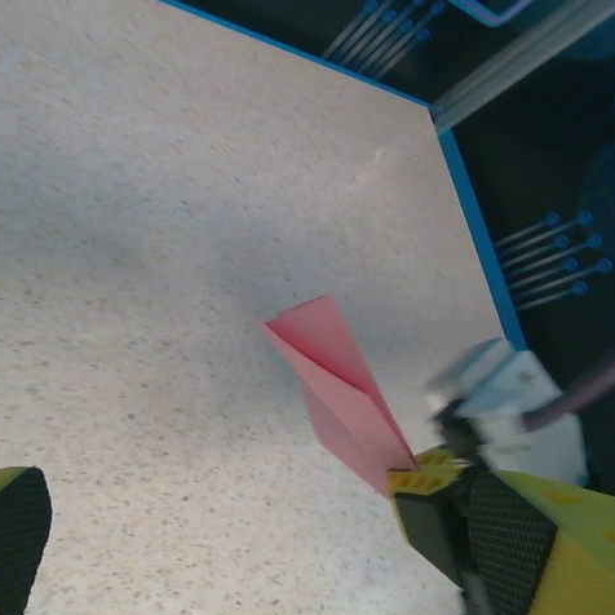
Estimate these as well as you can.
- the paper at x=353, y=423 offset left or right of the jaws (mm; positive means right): 58
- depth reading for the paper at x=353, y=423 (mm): 308
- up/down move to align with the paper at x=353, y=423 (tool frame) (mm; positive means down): 129
